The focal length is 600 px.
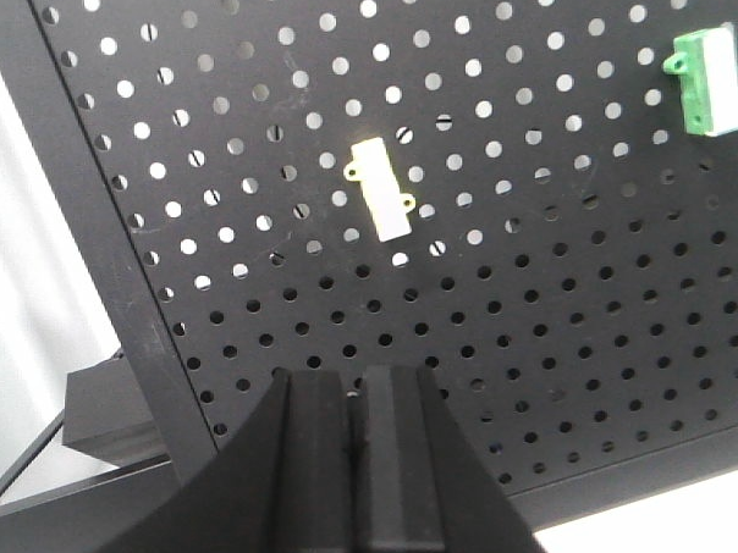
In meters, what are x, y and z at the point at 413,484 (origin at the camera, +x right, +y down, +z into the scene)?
(0.006, 0.027, 0.080)

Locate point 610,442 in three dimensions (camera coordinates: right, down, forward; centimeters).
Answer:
(10.4, 7.2, 26.8)

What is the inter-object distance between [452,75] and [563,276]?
0.091m

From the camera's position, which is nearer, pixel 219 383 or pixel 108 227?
pixel 108 227

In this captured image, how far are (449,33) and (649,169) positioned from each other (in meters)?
0.093

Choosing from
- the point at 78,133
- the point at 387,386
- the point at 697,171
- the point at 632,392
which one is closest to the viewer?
the point at 387,386

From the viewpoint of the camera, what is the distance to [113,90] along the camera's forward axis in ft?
0.695

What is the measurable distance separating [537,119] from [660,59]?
4.9 cm

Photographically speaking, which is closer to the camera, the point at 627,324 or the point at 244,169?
the point at 244,169

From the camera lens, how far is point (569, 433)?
0.264 meters

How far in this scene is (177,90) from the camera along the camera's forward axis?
0.214 meters

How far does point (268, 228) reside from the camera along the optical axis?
0.765 ft

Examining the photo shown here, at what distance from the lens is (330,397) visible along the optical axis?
0.102 metres

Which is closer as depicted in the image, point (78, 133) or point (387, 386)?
point (387, 386)

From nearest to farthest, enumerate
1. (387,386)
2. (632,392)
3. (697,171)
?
(387,386) → (697,171) → (632,392)

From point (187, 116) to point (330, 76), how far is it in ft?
0.182

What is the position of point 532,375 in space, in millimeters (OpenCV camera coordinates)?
(68, 41, 255)

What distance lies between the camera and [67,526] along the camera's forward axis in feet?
0.959

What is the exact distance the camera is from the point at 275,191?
0.742ft

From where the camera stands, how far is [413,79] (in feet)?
0.719

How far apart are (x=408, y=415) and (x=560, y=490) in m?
0.205

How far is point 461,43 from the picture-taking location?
0.712 ft

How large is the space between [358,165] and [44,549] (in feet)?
0.797
